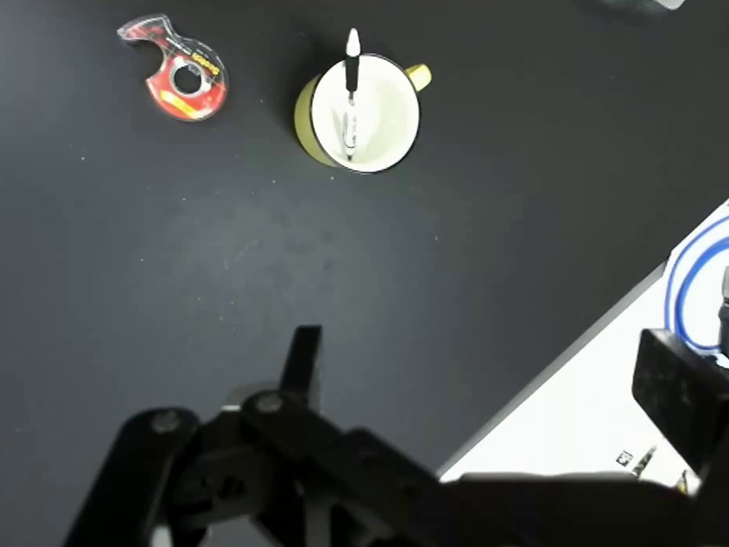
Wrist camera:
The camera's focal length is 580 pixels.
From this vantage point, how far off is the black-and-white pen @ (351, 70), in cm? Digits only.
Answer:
45.8
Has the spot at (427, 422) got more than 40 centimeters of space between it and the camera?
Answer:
yes
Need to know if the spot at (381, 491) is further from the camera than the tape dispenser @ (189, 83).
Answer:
no
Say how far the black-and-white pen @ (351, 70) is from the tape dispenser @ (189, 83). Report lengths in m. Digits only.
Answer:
0.145
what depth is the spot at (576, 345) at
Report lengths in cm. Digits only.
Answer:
72.4
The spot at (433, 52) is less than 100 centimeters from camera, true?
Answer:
yes
